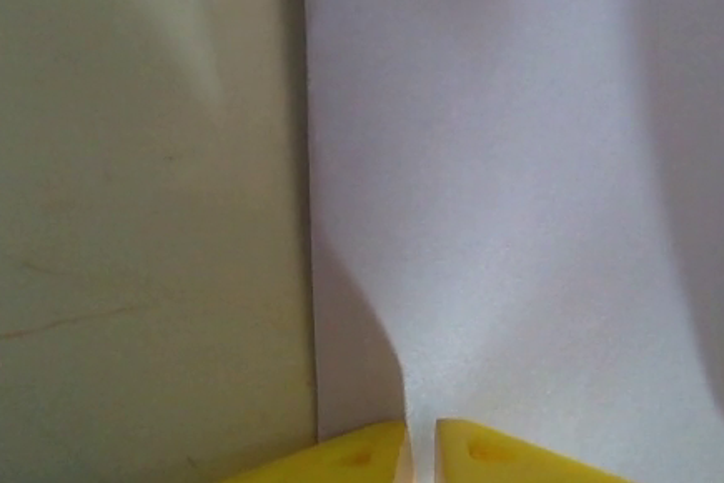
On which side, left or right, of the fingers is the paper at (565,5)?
Right.
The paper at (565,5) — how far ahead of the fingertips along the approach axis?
2.3 centimetres.
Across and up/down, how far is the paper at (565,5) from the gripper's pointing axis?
2.0 centimetres to the right / 5.8 centimetres up.
